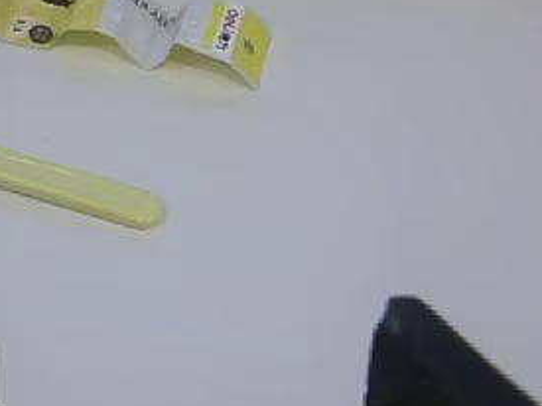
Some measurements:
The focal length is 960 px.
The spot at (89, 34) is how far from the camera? Roughly 441mm from the viewpoint.
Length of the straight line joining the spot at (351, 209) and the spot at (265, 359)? Close to 77mm.
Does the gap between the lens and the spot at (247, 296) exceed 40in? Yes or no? No.
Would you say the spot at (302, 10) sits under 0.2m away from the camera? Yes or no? No.
